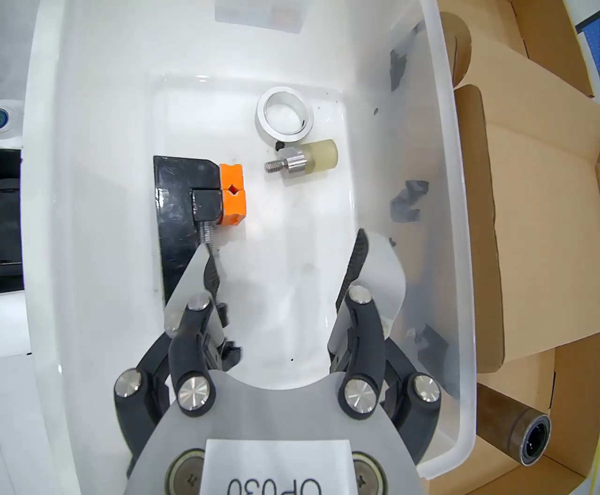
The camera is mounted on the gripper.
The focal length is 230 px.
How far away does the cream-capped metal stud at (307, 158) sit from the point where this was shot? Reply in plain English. The estimated depth of the cream-capped metal stud at (307, 158) from the camera is 17.9 cm.
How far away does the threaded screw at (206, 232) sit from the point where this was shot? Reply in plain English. The estimated depth of the threaded screw at (206, 232) from the camera is 15.1 cm.
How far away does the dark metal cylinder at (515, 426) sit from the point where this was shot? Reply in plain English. The estimated depth of the dark metal cylinder at (515, 426) from the camera is 18.2 cm.
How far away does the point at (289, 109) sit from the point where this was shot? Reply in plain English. The estimated depth of the point at (289, 109) from the camera is 19.3 cm.
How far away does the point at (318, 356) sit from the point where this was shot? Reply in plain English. The estimated depth of the point at (318, 356) from the camera is 19.0 cm.
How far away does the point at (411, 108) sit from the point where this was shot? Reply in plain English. The estimated depth of the point at (411, 108) from the camera is 13.8 cm.
